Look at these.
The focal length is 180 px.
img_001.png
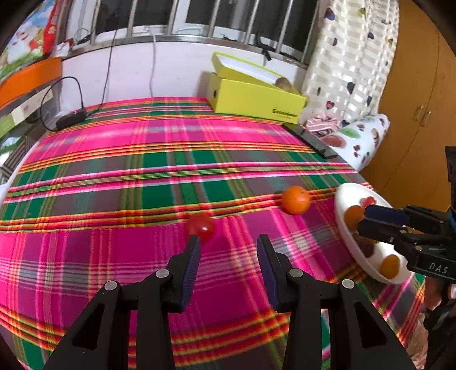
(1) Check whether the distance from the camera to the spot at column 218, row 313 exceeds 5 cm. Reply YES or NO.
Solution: YES.
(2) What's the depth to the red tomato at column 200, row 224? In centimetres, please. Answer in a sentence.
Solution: The z-distance from the camera to the red tomato at column 200, row 224 is 15.1 cm.
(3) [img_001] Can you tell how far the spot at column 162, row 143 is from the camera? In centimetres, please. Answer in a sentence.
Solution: The distance from the camera to the spot at column 162, row 143 comes out to 28.0 cm.
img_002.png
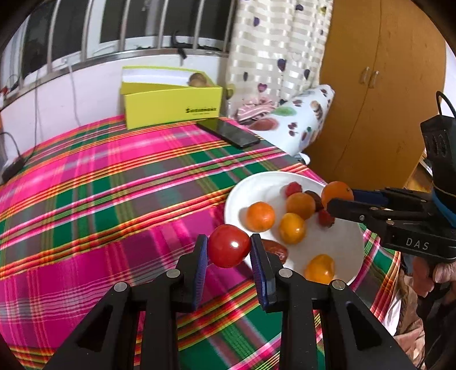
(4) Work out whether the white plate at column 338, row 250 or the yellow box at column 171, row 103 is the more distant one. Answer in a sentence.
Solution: When the white plate at column 338, row 250 and the yellow box at column 171, row 103 are compared by camera distance, the farther is the yellow box.
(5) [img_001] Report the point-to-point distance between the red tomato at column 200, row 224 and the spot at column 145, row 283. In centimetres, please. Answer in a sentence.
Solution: A string stretched from the red tomato at column 200, row 224 to the spot at column 145, row 283 would measure 8.8 cm.
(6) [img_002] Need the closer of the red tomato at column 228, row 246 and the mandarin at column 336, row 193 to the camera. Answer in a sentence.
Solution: In the comparison between the red tomato at column 228, row 246 and the mandarin at column 336, row 193, the closer to the camera is the red tomato.
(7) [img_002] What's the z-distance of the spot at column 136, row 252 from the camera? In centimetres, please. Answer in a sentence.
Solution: The z-distance from the camera to the spot at column 136, row 252 is 16.4 cm.
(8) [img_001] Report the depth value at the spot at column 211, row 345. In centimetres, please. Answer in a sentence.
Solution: The estimated depth of the spot at column 211, row 345 from the camera is 9.3 cm.
